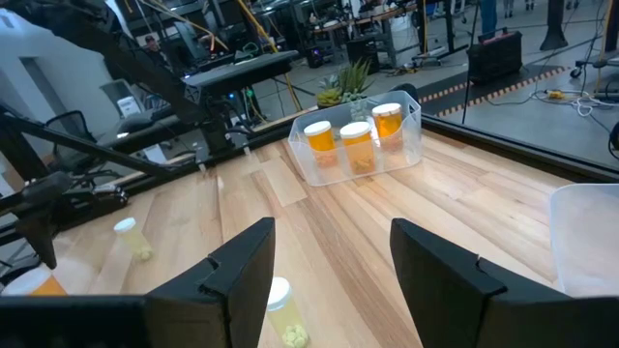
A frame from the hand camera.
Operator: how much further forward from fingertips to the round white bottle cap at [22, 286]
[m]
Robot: Approximately 0.182 m.
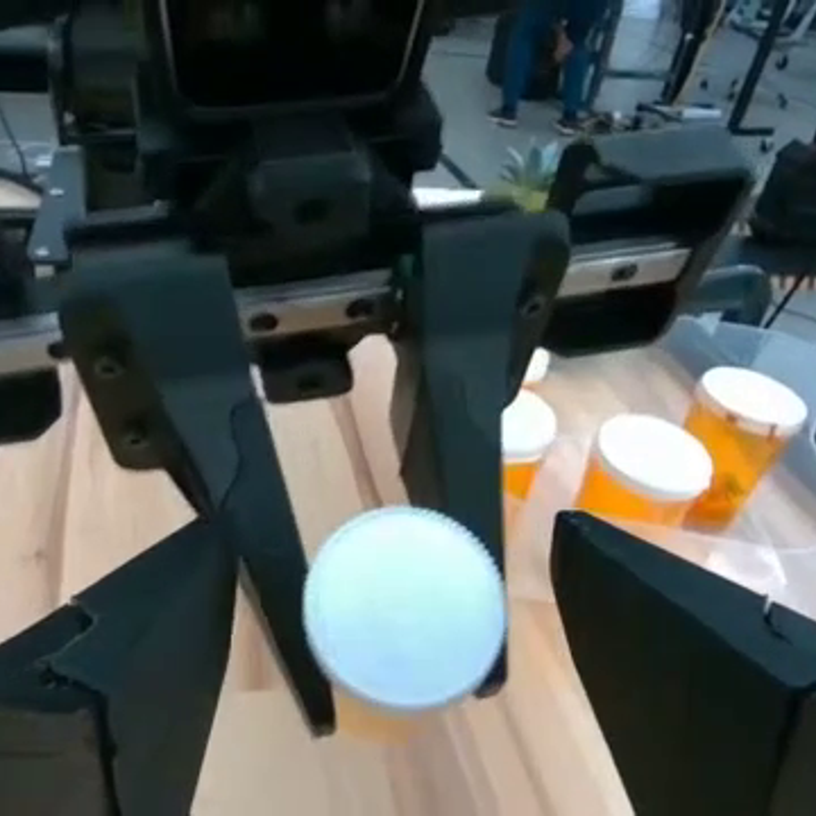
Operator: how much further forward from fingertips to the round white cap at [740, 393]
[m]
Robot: Approximately 0.225 m.
